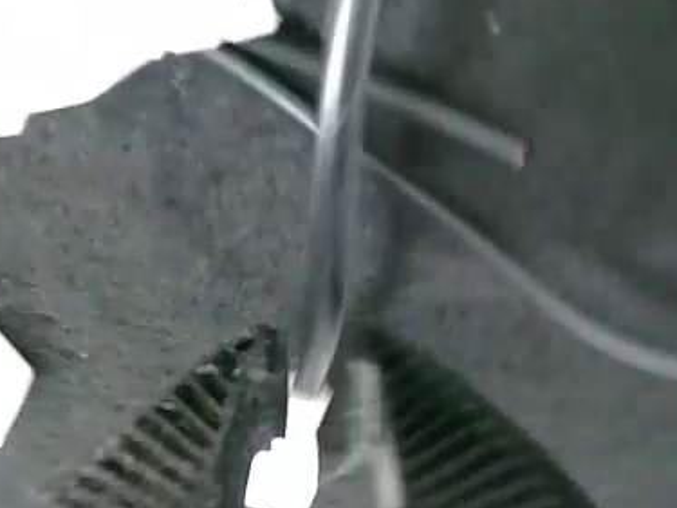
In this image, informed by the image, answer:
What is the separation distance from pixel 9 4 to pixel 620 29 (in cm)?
8.1

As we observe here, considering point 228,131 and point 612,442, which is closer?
point 228,131

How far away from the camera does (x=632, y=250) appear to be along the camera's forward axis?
137 mm

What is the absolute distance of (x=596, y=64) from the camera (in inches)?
4.55

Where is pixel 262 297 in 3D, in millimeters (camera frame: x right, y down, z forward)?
(-14, 8, 151)

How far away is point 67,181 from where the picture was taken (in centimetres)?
13.7

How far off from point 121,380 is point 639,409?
0.344ft

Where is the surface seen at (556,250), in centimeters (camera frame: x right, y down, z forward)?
(3.7, -0.1, 13.8)

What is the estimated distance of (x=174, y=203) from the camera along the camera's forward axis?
138mm

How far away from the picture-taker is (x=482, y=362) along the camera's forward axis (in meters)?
0.158

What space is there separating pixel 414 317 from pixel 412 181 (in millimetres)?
31

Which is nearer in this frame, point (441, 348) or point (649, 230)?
point (649, 230)

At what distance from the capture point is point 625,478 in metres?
0.179

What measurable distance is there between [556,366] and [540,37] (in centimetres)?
6.9

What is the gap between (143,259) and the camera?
14.7 cm

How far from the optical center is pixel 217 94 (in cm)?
12.3

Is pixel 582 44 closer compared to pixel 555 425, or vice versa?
pixel 582 44

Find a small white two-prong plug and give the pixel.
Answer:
[289, 467]
